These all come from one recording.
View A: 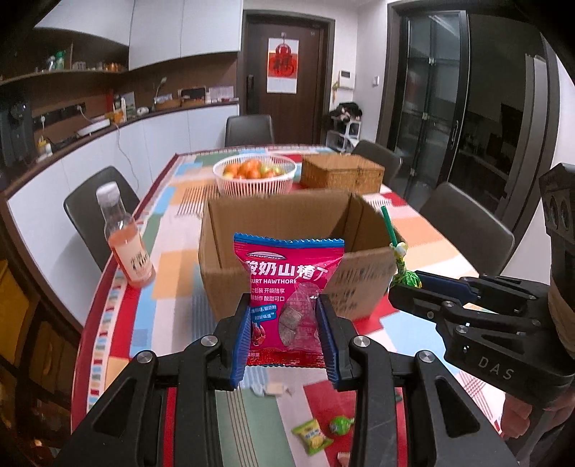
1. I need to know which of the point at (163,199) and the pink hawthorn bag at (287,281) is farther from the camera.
Probably the point at (163,199).
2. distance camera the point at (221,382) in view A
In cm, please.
The point at (221,382) in view A sits about 6.3 centimeters away.
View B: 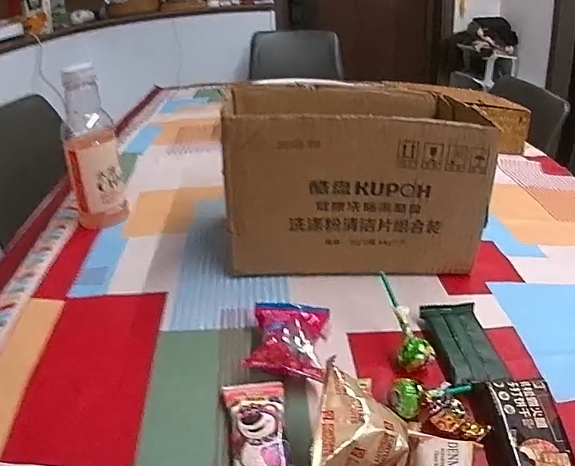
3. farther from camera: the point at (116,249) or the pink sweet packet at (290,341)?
It would be the point at (116,249).
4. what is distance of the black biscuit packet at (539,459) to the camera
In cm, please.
23.2 centimeters or so.
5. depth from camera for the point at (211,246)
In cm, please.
The depth is 48.2 centimeters.
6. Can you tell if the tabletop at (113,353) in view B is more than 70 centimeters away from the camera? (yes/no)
no
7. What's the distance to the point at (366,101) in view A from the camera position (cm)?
181.9 centimeters or so.
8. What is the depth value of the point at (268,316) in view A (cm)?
About 10.2 centimeters from the camera.
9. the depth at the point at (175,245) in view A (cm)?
The point at (175,245) in view A sits about 45.2 centimeters away.
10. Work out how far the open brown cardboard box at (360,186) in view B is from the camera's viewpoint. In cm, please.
Maybe 38.6 centimeters.
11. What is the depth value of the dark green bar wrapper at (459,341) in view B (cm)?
Approximately 33.8 centimeters.
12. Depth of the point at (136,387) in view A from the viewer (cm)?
Maybe 4.7 centimeters.
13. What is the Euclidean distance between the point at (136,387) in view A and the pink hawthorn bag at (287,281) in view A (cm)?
It comes to 8.2 centimeters.
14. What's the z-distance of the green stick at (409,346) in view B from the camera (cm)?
It's 31.8 centimeters away.
